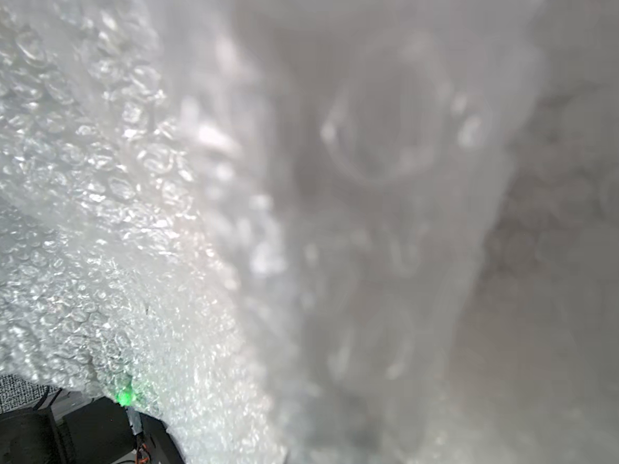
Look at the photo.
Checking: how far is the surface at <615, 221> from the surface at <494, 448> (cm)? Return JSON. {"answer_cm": 7.7}
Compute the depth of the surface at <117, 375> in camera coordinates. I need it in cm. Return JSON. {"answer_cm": 22.6}
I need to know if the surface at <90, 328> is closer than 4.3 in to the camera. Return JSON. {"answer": false}
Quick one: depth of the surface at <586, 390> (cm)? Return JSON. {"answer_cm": 8.9}
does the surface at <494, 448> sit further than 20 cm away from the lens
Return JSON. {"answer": false}
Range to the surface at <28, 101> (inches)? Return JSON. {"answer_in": 4.7}
